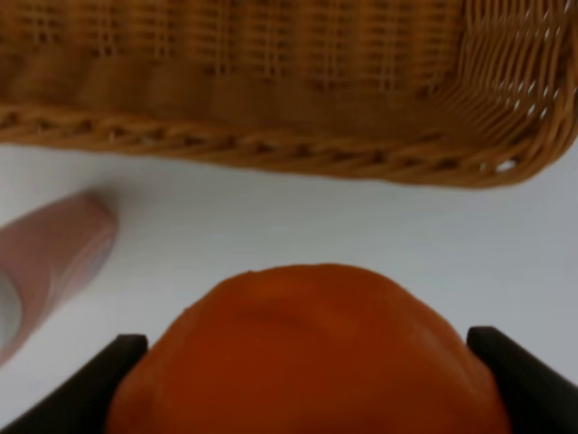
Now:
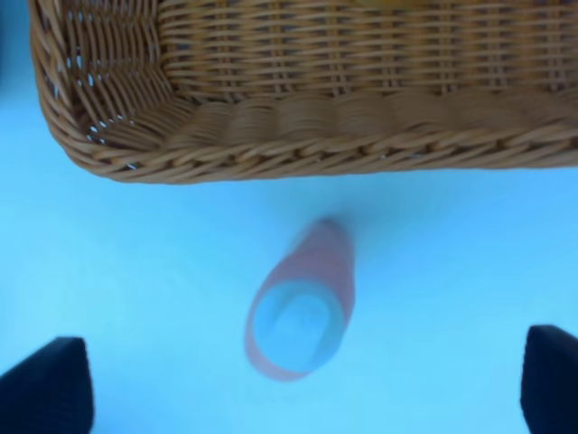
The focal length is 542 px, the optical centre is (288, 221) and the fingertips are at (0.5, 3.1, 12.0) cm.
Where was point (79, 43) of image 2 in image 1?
out of view
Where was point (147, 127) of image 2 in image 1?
out of view
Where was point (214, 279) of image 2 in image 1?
out of view
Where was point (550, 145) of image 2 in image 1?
[279, 148]
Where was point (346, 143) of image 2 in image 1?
[68, 114]
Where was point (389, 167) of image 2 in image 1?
[122, 150]
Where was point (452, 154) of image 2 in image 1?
[185, 144]
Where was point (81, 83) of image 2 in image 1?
out of view
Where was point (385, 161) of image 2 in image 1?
[114, 142]
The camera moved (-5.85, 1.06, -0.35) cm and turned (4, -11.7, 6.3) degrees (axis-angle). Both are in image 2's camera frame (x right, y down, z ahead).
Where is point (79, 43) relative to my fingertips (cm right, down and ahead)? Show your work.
Match in image 1: out of view, so can't triangulate
Depth ≈ 22.0 cm
Right of the camera ≈ -8.4 cm
Down from the camera ≈ -7.1 cm
Offset = (right, down, depth) - fingertips = (-8.4, -7.1, 22.0) - (0.5, 3.1, 12.0) = (-8.9, -10.2, 10.0) cm
Is that point where the fingertips would close? no
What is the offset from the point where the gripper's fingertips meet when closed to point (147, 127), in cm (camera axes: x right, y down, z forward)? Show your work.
Match in image 1: out of view, so can't triangulate
Depth ≈ 23.6 cm
Right of the camera = (x - centre x) * depth / focal length = (147 - 288) * 23.6 / 542 = -6.1 cm
Down from the camera = (y - centre y) * depth / focal length = (127 - 221) * 23.6 / 542 = -4.1 cm
Offset = (right, down, depth) - fingertips = (-6.1, -4.1, 23.6) - (0.5, 3.1, 12.0) = (-6.6, -7.2, 11.6) cm
Is that point where the fingertips would close? no
